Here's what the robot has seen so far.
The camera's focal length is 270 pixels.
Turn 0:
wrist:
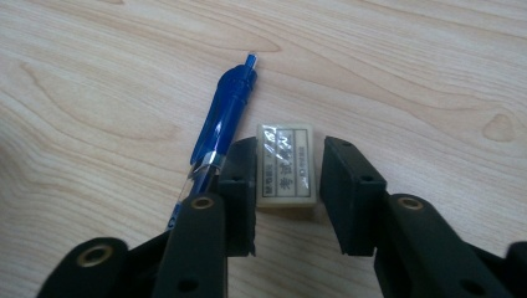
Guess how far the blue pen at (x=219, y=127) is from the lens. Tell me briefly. It's about 11.4 cm away.
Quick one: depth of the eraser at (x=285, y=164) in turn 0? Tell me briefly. Estimated at 9.9 cm.
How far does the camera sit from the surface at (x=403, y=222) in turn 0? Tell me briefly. Roughly 6.2 cm from the viewpoint.
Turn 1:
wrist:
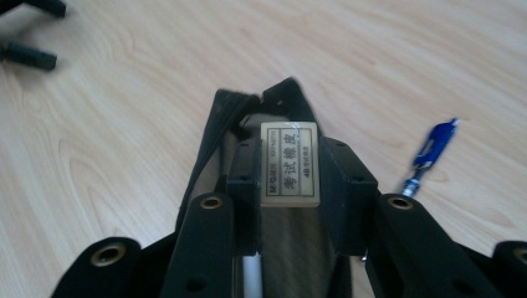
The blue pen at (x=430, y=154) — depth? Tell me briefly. 21.8 cm or so.
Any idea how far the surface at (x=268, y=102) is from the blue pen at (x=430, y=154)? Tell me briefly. Close to 13.8 cm.
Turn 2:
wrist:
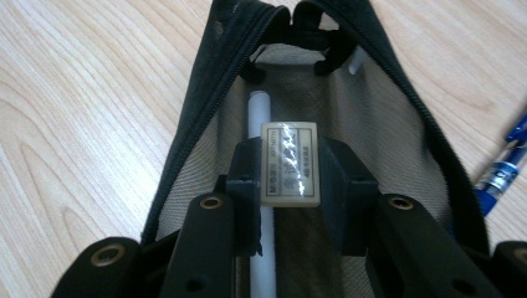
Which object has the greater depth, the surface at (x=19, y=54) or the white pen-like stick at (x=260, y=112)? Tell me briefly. Looks like the surface at (x=19, y=54).
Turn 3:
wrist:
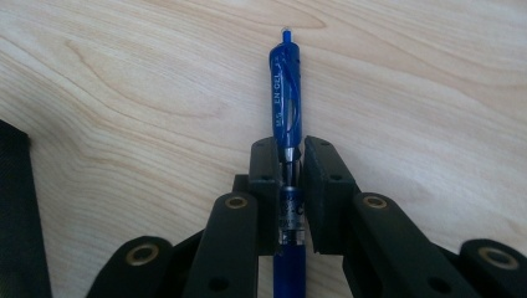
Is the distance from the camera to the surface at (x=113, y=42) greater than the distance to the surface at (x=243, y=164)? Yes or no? Yes.
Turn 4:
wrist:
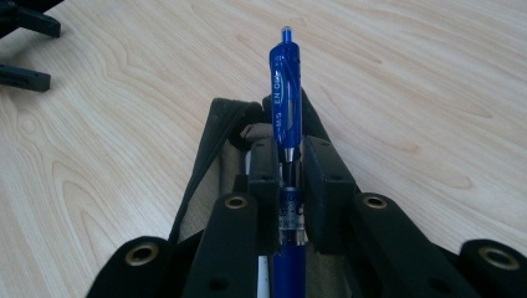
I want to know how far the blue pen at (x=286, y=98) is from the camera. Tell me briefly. Maybe 9.6 cm.
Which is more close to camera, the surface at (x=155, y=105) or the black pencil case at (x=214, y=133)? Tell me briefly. That would be the black pencil case at (x=214, y=133).
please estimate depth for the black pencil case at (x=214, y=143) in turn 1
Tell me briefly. Approximately 16.6 cm.
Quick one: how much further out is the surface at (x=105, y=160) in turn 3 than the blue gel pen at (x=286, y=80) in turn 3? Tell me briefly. Just about 2.4 cm.
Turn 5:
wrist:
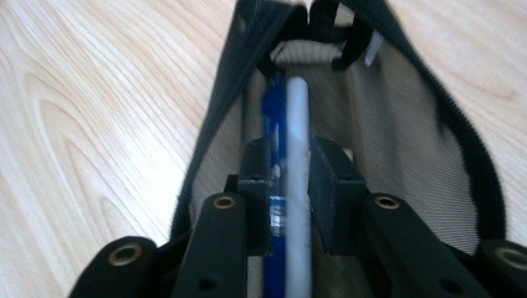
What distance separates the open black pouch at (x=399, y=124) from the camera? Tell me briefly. About 15.7 cm from the camera.
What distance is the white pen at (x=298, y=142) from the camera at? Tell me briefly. 12.9 cm.
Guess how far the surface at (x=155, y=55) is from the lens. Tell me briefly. I'd say 19.0 cm.
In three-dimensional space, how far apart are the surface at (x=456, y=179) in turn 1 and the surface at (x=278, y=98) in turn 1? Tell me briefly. Estimated: 15.8 cm.
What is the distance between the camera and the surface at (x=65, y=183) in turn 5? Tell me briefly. That's 17.2 cm.
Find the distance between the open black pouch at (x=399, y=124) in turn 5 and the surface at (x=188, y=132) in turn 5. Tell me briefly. It comes to 12.8 cm.
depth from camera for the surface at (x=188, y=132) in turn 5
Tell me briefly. 17.1 cm from the camera.
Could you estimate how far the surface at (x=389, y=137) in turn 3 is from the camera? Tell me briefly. Roughly 11.6 cm from the viewpoint.
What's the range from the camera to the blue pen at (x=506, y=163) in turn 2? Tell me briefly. It's roughly 13.9 cm from the lens.
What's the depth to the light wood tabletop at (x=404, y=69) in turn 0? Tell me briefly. 13.0 cm from the camera.
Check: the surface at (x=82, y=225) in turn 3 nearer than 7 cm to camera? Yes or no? No.
